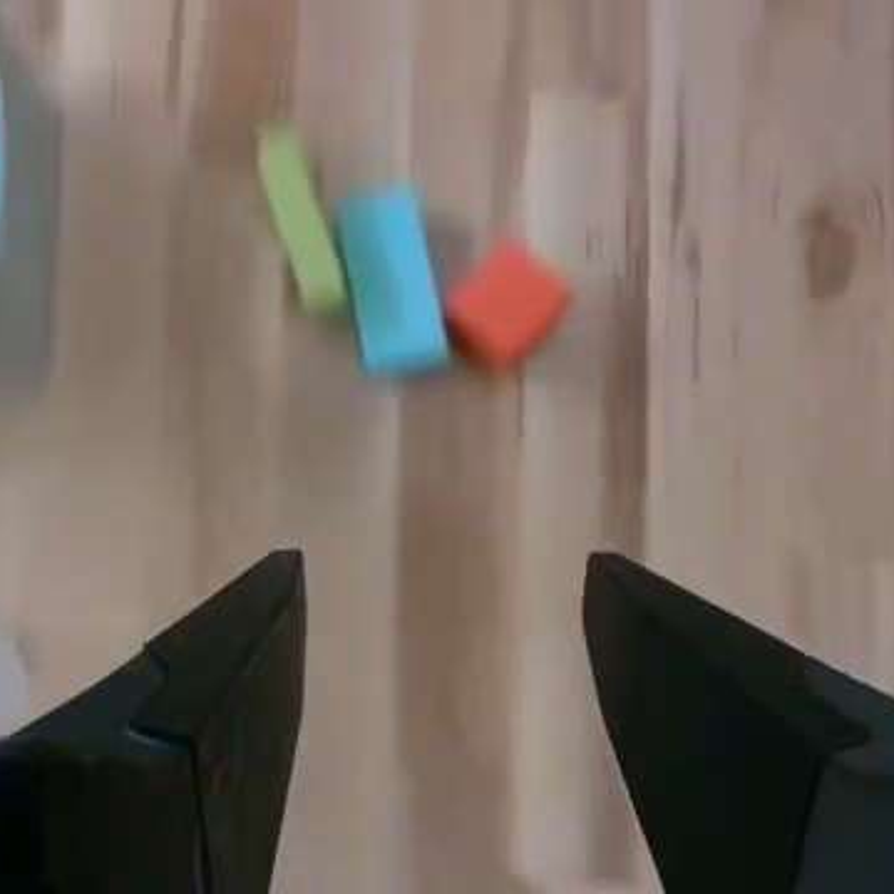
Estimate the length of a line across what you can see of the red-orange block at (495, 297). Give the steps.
Real span: about 3.2 cm
Opposite edges: (471, 273), (540, 341)
Span in pixels = sqrt((540 - 471)^2 + (341 - 273)^2) = 97 px
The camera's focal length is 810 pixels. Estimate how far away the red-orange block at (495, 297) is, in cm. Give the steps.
Depth = focal length * real span / span in pixels = 810 * 3.2 / 97 = 26.7 cm
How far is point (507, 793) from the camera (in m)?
0.277
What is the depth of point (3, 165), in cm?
25.9
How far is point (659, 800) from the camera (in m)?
0.084
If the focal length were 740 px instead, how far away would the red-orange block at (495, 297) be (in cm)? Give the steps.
Depth = focal length * real span / span in pixels = 740 * 3.2 / 97 = 24.4 cm
